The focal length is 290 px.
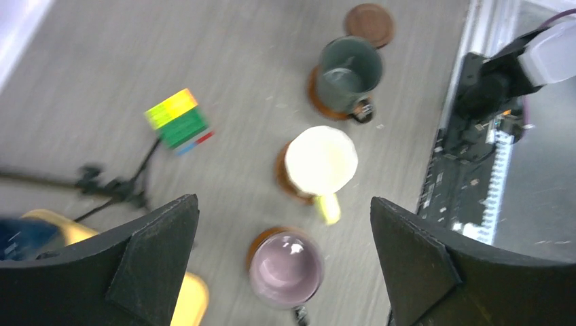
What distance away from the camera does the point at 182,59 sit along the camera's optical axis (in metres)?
0.501

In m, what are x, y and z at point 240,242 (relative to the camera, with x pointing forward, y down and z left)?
(0.453, 0.120, 0.072)

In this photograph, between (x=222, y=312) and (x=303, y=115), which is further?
(x=303, y=115)

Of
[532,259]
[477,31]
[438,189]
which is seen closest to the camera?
[532,259]

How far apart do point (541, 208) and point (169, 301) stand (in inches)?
23.78

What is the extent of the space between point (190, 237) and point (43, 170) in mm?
460

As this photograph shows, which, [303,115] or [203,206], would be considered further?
[303,115]

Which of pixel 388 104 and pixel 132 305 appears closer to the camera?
pixel 132 305

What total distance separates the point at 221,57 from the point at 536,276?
52.4cm

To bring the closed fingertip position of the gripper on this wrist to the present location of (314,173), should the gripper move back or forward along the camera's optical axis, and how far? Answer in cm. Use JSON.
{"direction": "forward", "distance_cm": 20.5}

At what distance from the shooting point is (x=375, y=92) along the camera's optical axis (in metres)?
0.512

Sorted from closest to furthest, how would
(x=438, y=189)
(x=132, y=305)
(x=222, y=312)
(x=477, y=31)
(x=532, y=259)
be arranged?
1. (x=532, y=259)
2. (x=132, y=305)
3. (x=222, y=312)
4. (x=438, y=189)
5. (x=477, y=31)

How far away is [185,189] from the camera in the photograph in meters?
0.462

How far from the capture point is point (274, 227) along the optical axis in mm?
460

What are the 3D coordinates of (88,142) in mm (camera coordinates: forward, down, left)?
(466, -36, 319)

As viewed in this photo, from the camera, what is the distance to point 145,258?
0.307 ft

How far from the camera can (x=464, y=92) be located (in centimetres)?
50.0

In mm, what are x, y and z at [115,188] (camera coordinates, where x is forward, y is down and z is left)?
(392, 31, 231)

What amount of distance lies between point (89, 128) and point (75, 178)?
83mm

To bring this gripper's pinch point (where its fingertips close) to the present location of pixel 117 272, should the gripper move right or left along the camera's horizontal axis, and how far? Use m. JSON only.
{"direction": "left", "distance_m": 0.044}

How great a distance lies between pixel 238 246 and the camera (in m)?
0.451

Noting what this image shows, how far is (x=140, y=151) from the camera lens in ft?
1.534

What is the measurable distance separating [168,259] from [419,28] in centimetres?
59.3

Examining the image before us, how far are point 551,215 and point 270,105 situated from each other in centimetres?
50.8

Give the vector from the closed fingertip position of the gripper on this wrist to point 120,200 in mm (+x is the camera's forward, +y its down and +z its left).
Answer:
(231, 28, 216)

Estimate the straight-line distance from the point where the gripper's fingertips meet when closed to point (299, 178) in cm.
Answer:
20.3

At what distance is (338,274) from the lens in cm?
45.3
